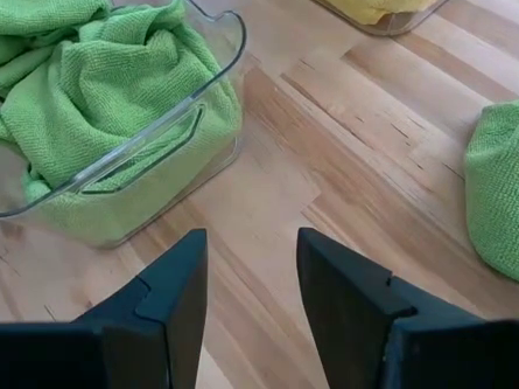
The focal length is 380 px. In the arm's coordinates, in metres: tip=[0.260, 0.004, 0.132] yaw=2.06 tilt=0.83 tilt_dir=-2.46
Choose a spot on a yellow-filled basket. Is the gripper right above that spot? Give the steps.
Yellow-filled basket: pixel (388, 15)
Going straight down, the gripper lands at: (284, 309)
Error right in the picture ~ 0.101 m
Error up in the picture ~ 0.226 m
Picture right, in the arm's axes = (cos(yaw), sin(yaw)) = (cos(2.06), sin(2.06)) = (-0.470, 0.883)
Picture up, in the arm's axes = (-sin(yaw), cos(yaw)) = (-0.883, -0.470)
Move = error right * picture right + error up * picture up = 0.101 * (-0.470, 0.883) + 0.226 * (-0.883, -0.470) = (-0.247, -0.017) m
New position = tip + move = (0.260, 0.004) + (-0.247, -0.017) = (0.013, -0.013) m
Length of the move = sqrt((-0.247)**2 + (-0.017)**2) = 0.248 m
Lined up (within 0.02 m)? 0.248 >= 0.02, so no
